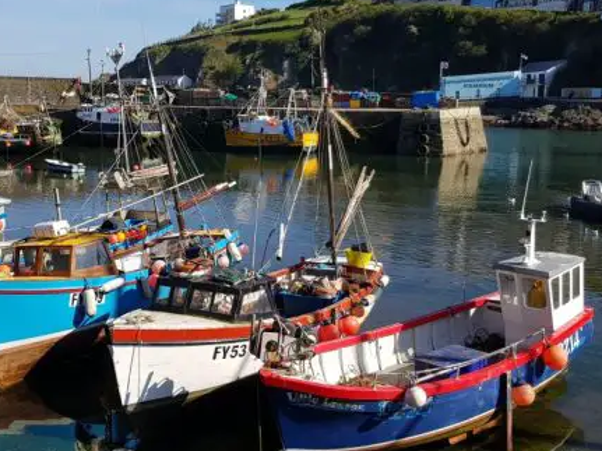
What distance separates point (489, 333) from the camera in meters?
16.5

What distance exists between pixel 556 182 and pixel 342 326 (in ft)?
123

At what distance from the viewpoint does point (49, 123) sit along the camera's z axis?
239 ft

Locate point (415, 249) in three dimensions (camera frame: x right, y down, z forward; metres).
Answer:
(4.33, 0.89, 29.57)

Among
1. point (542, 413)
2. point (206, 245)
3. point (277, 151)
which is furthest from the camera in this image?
point (277, 151)

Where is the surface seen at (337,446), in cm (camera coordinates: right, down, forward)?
(55, 343, 1214)

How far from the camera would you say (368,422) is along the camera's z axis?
39.7 ft

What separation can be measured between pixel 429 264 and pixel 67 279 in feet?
47.8

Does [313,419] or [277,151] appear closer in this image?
[313,419]

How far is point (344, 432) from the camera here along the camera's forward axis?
12073 mm

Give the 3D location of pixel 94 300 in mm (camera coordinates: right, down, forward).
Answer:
(-4356, 1590, 15976)

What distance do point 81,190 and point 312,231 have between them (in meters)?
21.2

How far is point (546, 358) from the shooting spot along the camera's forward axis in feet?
46.9

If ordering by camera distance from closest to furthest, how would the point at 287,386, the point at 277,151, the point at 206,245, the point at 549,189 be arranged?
the point at 287,386 → the point at 206,245 → the point at 549,189 → the point at 277,151

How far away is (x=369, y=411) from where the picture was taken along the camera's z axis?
472 inches

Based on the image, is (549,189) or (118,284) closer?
(118,284)

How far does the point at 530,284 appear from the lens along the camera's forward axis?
15.1m

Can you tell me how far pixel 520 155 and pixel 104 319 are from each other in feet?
179

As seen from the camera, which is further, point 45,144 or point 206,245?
point 45,144

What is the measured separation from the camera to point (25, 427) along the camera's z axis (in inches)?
550

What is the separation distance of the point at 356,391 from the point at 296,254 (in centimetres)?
1646

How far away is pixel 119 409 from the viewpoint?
14755 millimetres

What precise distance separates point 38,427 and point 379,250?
1741 cm
